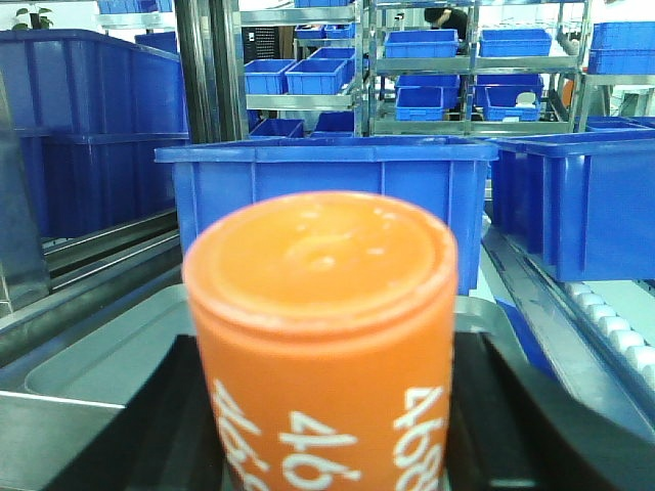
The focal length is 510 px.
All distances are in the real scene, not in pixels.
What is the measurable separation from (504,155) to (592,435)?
779mm

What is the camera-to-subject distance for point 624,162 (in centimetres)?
58.7

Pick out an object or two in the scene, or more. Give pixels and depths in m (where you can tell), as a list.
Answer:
- blue bin (328, 184)
- orange capacitor (322, 308): 0.071 m

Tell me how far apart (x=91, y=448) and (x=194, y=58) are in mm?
965

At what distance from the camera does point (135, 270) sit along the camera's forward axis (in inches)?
24.81

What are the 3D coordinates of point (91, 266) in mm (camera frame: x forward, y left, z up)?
(671, 310, -50)

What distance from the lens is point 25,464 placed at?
12.06 inches

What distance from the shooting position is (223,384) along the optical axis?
0.259 feet

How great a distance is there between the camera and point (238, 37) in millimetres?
965

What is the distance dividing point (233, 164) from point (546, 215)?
39.0cm

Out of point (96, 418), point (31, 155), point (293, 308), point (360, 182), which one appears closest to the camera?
point (293, 308)

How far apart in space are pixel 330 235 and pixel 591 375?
0.343 m

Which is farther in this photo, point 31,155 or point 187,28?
point 187,28

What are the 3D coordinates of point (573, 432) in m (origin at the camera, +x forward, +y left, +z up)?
(0.072, -0.035, -0.029)

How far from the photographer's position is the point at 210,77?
3.190ft

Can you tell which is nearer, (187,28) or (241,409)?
(241,409)

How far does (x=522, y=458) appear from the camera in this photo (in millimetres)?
77

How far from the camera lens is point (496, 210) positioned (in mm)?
868
